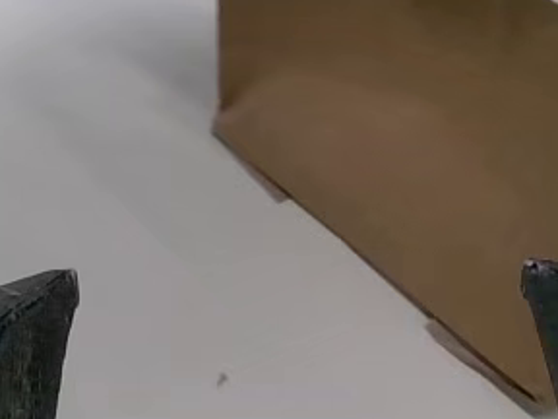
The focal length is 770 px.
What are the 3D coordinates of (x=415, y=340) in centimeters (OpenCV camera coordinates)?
(5.2, 5.0, 29.5)

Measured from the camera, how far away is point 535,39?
247 millimetres

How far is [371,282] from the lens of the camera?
1.034 ft

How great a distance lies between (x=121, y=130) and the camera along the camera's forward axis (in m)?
0.37

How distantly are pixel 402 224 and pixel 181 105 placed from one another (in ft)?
0.45

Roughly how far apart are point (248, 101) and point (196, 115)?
0.04 metres

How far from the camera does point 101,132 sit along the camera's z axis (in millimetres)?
372

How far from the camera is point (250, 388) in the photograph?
0.28m

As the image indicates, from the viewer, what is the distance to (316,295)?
0.31 metres

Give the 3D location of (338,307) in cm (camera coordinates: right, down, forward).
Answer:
(2.3, 3.9, 30.6)

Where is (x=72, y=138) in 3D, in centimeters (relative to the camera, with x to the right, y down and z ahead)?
(-10.1, -3.4, 36.9)

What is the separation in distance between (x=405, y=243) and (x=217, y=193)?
0.09 meters

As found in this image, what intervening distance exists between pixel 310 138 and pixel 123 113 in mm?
105

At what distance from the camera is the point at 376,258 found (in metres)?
0.32

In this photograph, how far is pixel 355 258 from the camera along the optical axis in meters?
0.32

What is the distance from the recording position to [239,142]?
0.36 meters
